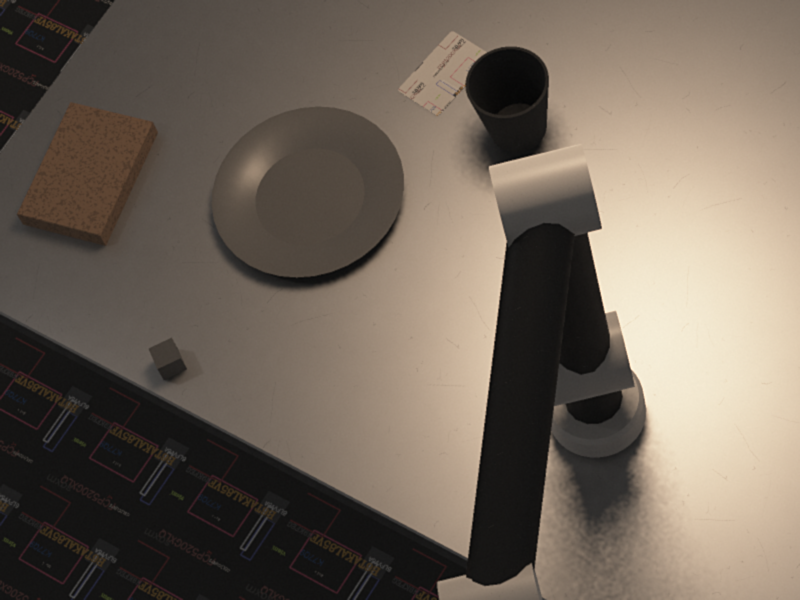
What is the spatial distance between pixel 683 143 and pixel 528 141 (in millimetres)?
150

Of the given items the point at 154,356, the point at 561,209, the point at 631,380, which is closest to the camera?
the point at 561,209

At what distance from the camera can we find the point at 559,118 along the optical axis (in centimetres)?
250.4

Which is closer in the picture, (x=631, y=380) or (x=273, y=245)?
(x=631, y=380)

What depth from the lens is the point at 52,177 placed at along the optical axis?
254.7 centimetres

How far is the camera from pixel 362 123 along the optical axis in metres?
2.523

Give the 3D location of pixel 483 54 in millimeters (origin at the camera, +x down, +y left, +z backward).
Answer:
(-246, -83, -2553)

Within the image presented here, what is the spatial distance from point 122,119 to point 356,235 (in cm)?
28.1

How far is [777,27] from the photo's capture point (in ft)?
8.236

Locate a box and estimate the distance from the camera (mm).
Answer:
(87, 173), 2542 mm

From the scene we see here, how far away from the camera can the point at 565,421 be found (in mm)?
2313

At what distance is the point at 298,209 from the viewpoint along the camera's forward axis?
8.209ft

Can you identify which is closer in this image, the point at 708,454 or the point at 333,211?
the point at 708,454

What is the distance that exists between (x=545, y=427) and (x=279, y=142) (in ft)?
2.167

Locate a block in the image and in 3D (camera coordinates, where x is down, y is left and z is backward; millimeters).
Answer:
(167, 358), at (56, 221, -2426)

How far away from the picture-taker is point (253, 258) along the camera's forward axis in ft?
8.113

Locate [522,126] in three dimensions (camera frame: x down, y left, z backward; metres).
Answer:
(-0.166, -0.117, -2.439)

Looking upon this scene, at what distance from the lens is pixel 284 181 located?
2.520 meters

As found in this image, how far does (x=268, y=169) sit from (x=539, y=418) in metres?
0.649
